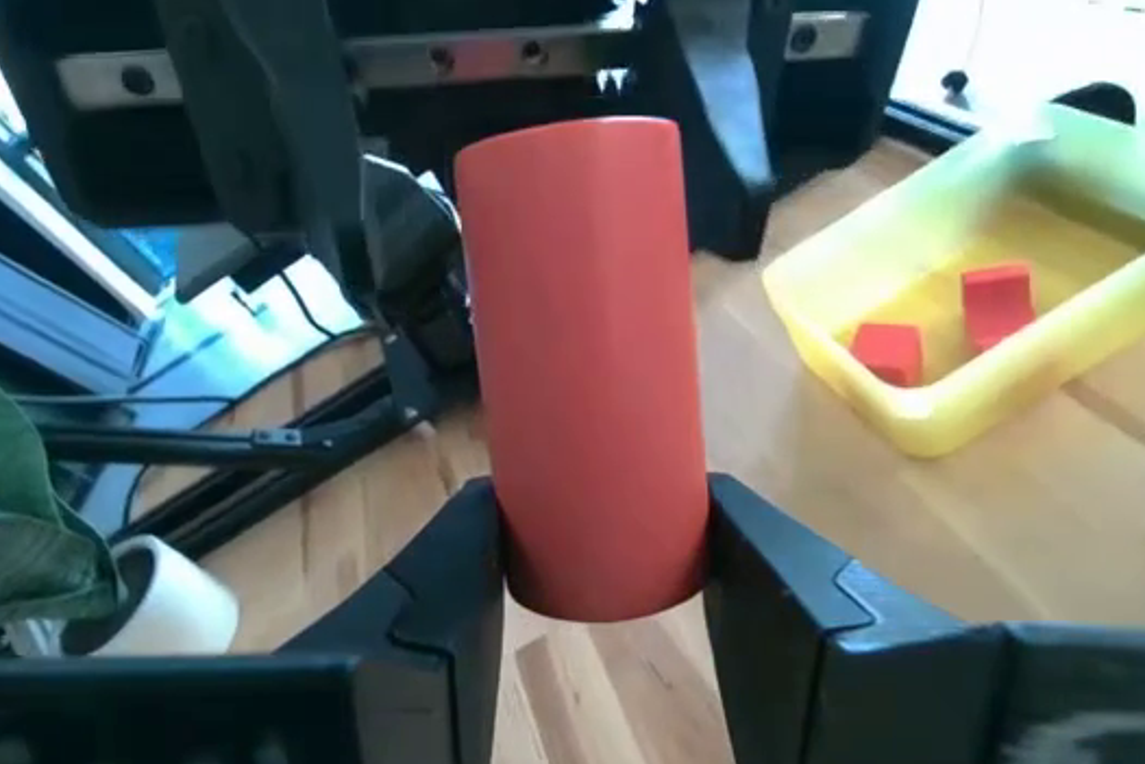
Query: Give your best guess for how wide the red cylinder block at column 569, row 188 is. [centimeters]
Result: About 2.8 cm across.
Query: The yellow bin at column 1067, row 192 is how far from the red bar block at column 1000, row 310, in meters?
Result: Approximately 0.099 m.
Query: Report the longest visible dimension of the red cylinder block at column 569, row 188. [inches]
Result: I'd guess 2.4 in.
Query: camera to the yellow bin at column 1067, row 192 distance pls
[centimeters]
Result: Approximately 40.4 cm.
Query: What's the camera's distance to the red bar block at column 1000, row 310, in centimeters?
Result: It's 37.2 cm away.
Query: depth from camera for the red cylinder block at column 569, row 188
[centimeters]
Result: It's roughly 8.4 cm from the lens.
